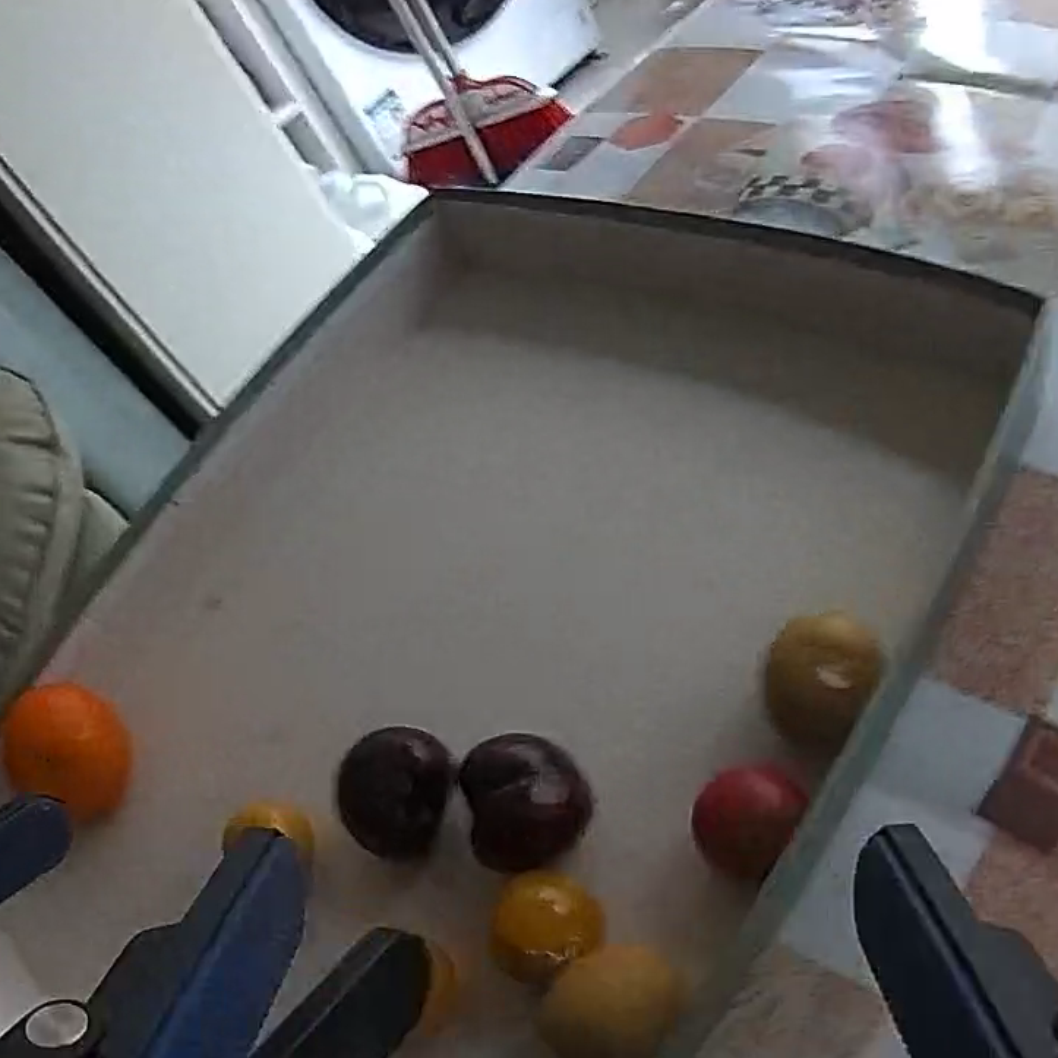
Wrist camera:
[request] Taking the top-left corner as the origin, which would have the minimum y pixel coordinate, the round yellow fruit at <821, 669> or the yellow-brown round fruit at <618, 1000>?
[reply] the round yellow fruit
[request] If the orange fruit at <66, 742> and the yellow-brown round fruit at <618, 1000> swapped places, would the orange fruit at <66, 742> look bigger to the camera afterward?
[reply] yes
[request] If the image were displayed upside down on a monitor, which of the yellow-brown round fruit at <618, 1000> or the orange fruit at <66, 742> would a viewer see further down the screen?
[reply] the orange fruit
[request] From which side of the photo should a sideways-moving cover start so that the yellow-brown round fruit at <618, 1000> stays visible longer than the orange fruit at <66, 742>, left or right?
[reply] left
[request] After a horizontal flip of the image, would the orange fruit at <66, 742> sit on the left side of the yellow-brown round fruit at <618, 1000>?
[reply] no
